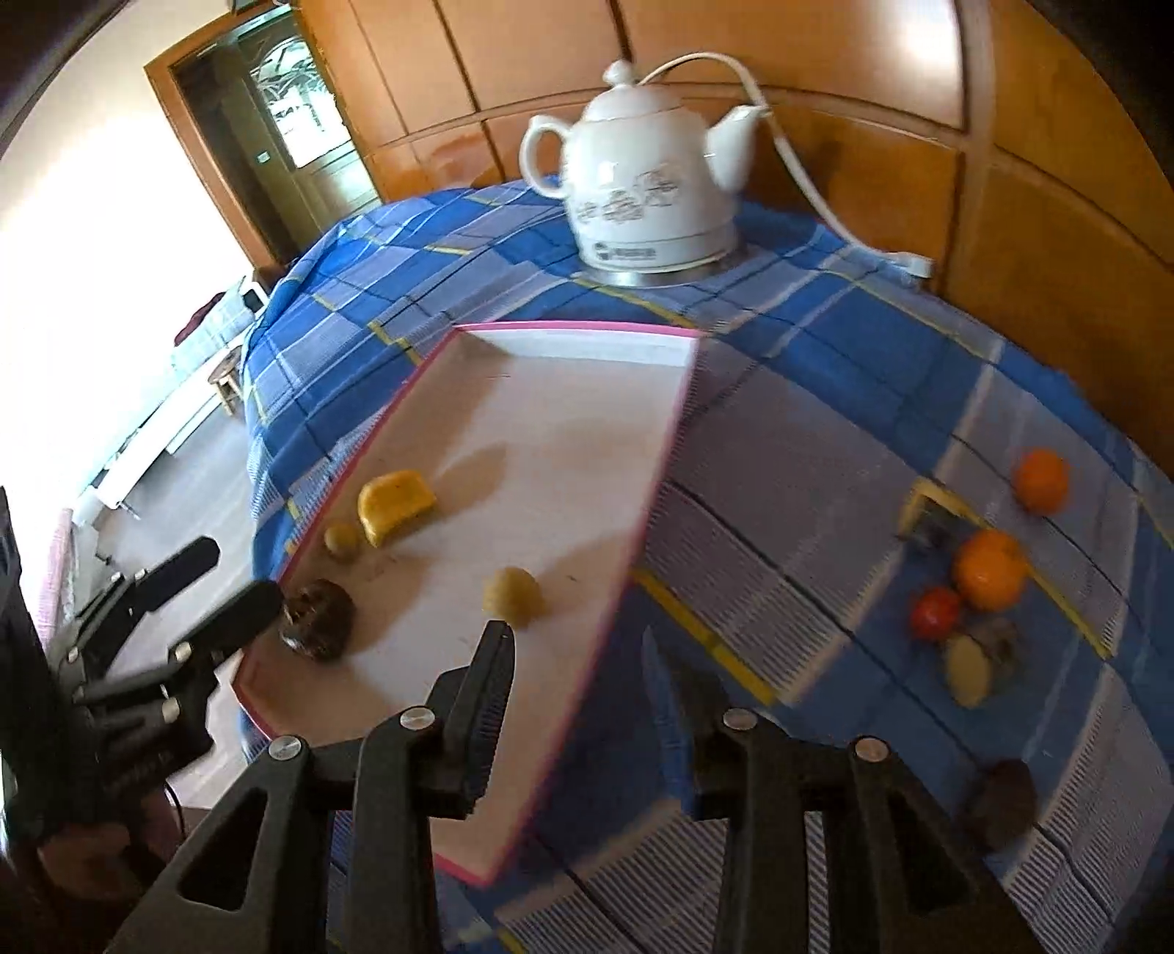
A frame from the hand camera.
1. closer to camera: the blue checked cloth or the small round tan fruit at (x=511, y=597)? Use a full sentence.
Out of the blue checked cloth and the small round tan fruit at (x=511, y=597), closest to the camera is the small round tan fruit.
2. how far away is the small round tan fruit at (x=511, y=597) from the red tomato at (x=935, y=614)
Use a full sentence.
Measured point to point, the red tomato at (x=935, y=614) and the small round tan fruit at (x=511, y=597) are 18.6 centimeters apart.
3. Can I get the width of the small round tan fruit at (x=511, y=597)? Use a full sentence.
The breadth of the small round tan fruit at (x=511, y=597) is about 2.6 centimeters.
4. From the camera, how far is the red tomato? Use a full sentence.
From the lens, the red tomato is about 14.3 centimeters away.
